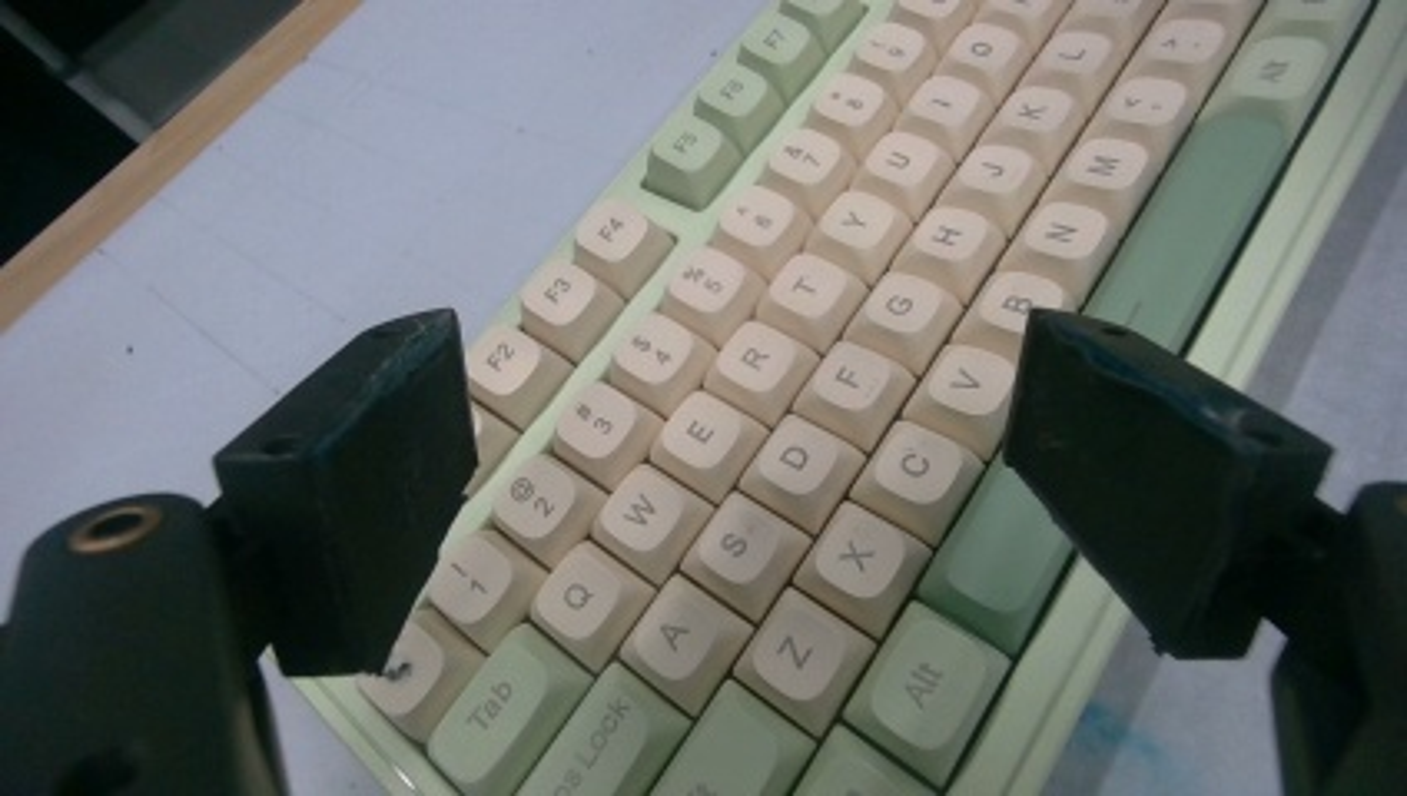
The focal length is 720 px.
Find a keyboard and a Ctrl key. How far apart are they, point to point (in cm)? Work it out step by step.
Keyboard: at (764, 601), depth ≈ 12.4 cm
Ctrl key: at (917, 708), depth ≈ 10.8 cm
Offset in the image plane ≈ 2.5 cm
Depth offset = 12.4 - 10.8 = 1.6 cm
Straight-line distance = sqrt(offset in the image plane^2 + depth offset^2) = sqrt(2.5^2 + 1.6^2) = 3.0 cm
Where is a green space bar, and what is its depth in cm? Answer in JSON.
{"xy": [1000, 562], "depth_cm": 11.5}
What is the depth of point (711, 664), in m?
0.120
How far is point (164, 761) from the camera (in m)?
0.046
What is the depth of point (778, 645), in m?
0.117
